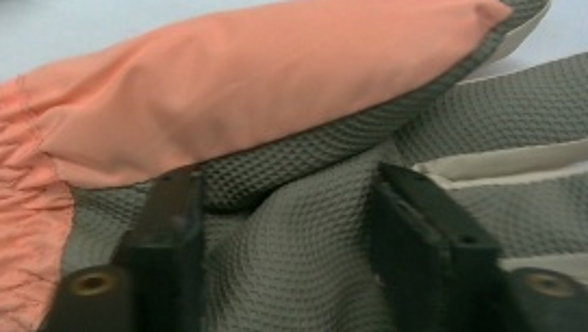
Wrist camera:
**Question:** Which of these two is further from the camera: the spot at (170, 5), the spot at (426, 281)?
**Answer:** The spot at (170, 5)

**Question:** How far off is the spot at (298, 74) from whoever took this picture? (Unit: centimetres)
**Answer:** 10.6 centimetres

**Question:** Give the depth of the spot at (313, 313) relative to the camera. (Unit: centimetres)
**Answer:** 9.2 centimetres

**Question:** What's the distance between the spot at (313, 313) and the spot at (298, 74)? (Unit: centimetres)
**Answer:** 5.1 centimetres

**Question:** How much is the distance from the spot at (422, 66) to the spot at (170, 5)? (Unit: centimetres)
**Answer:** 11.5 centimetres

**Question:** 4 centimetres — is the spot at (537, 261) closer than that to the camera? Reply YES or NO.
**Answer:** NO

**Question:** Checking: how far is the spot at (422, 66) from my camera right now? (Unit: centimetres)
**Answer:** 10.3 centimetres

**Question:** How much distance separates the camera from the spot at (352, 294)? (Unit: centimetres)
**Answer:** 9.8 centimetres

